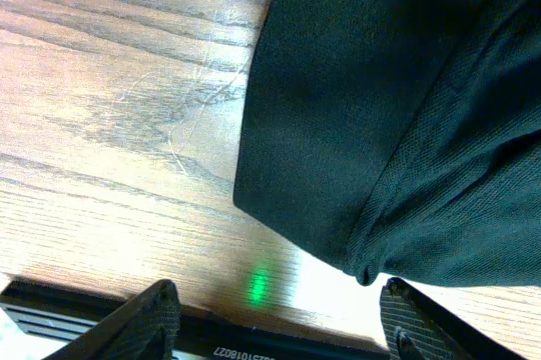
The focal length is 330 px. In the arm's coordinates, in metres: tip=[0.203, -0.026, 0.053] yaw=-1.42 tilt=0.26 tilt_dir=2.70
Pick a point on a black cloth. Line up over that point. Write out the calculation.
Black cloth: pixel (419, 161)
Going straight down, the gripper lands at: (297, 179)
Error right in the picture ≈ 0.044 m
Error up in the picture ≈ 0.020 m
Picture right, in the arm's axes = (cos(yaw), sin(yaw)) = (cos(-1.42), sin(-1.42)) = (0.150, -0.989)
Picture up, in the arm's axes = (-sin(yaw), cos(yaw)) = (0.989, 0.150)
Move = error right × picture right + error up × picture up = 0.044 × (0.150, -0.989) + 0.020 × (0.989, 0.150) = (0.026, -0.041) m
Target = tip + move = (0.203, -0.026) + (0.026, -0.041) = (0.229, -0.067) m
Distance to move = √(0.026² + (-0.041)²) = 0.049 m
Lined up already (within 0.02 m)? 0.049 ≥ 0.02, so no
